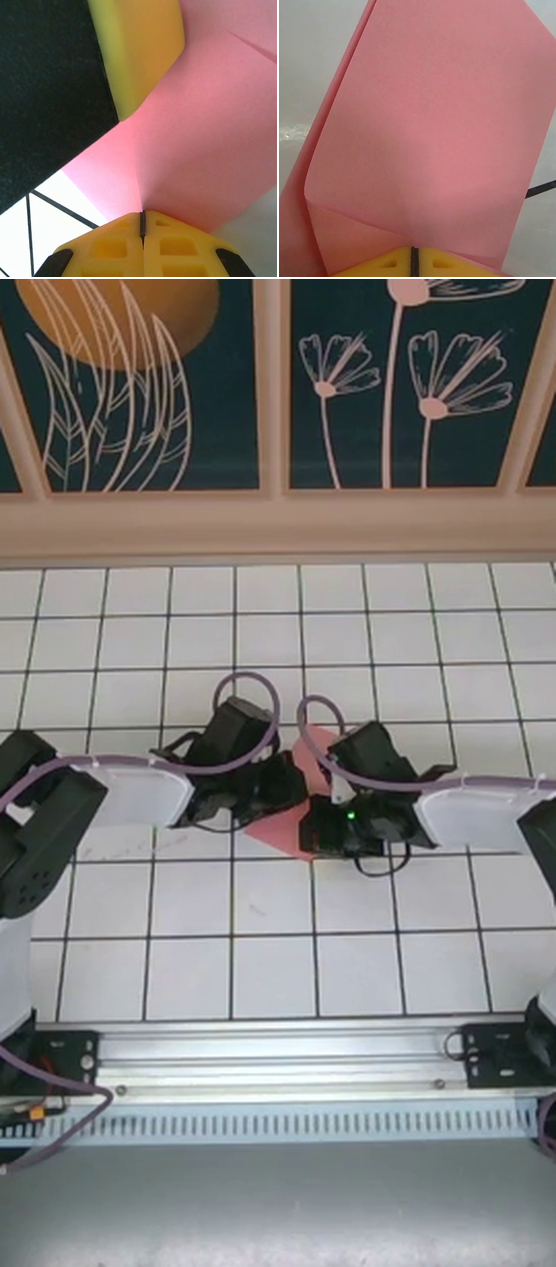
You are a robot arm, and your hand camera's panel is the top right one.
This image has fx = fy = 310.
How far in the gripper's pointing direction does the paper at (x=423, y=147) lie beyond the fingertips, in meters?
0.016 m.

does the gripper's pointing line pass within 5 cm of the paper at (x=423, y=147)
Yes.

